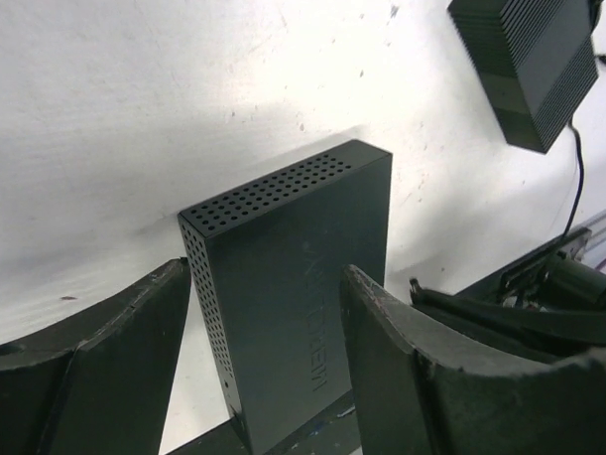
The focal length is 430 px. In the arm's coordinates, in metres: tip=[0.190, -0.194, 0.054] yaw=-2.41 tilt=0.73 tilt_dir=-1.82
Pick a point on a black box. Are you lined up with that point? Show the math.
Black box: pixel (275, 235)
Where the gripper would land, going straight down: (230, 243)
Offset right in the picture ≈ 0.021 m
Offset up in the picture ≈ -0.002 m
Picture right, in the arm's axes = (cos(yaw), sin(yaw)) = (cos(-2.41), sin(-2.41)) = (-0.744, -0.668)
Picture up, in the arm's axes = (-sin(yaw), cos(yaw)) = (0.668, -0.744)
Move = offset right × picture right + offset up × picture up = 0.021 × (-0.744, -0.668) + (-0.002) × (0.668, -0.744) = (-0.017, -0.013) m
New position = tip + move = (0.190, -0.194) + (-0.017, -0.013) = (0.173, -0.207) m
Length of the move = √((-0.017)² + (-0.013)²) = 0.021 m
Lined up (within 0.02 m)? 0.021 ≥ 0.02, so no
